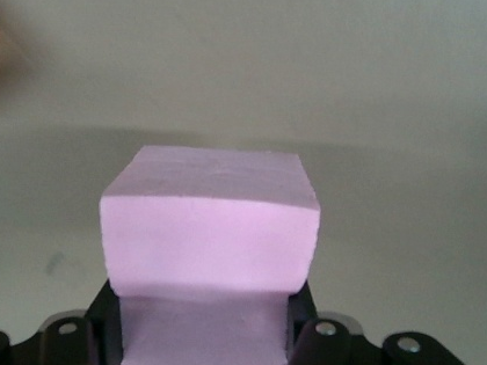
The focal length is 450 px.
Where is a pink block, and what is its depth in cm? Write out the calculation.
Pixel: (211, 230)
Opposite edges: (106, 261), (309, 268)
Size in the image = sqrt((309 - 106)^2 + (268 - 261)^2) = 203 px
Real size ≈ 5.9 cm
Distance = focal length * real size / size in the image = 450 * 5.9 / 203 = 13.1 cm
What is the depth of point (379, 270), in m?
0.314
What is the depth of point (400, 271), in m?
0.315
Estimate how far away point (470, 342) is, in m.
0.332
